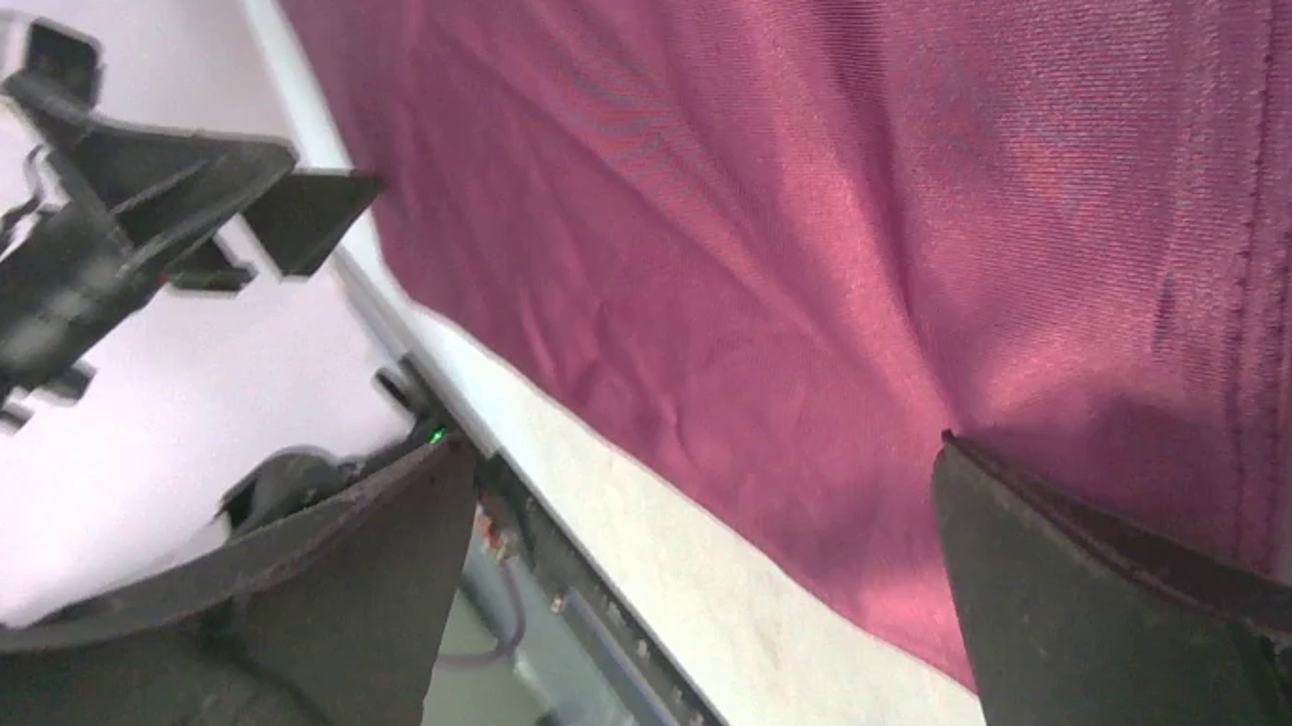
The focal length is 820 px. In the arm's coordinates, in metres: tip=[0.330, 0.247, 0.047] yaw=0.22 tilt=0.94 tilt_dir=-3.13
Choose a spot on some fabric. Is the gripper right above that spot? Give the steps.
Fabric: pixel (849, 165)
Spot straight below the gripper: (841, 369)
Offset right in the image ~ -0.004 m
Offset up in the image ~ 0.044 m
Image right, in the arm's axes = (cos(yaw), sin(yaw)) = (cos(0.22), sin(0.22)) = (0.976, 0.218)
Image up, in the arm's axes = (-sin(yaw), cos(yaw)) = (-0.218, 0.976)
Move = offset right * image right + offset up * image up = -0.004 * (0.976, 0.218) + 0.044 * (-0.218, 0.976) = (-0.013, 0.042) m
Target = tip + move = (0.330, 0.247) + (-0.013, 0.042) = (0.317, 0.289) m
Length of the move = sqrt((-0.013)**2 + 0.042**2) = 0.044 m
Lined up (within 0.02 m)? 0.044 >= 0.02, so no
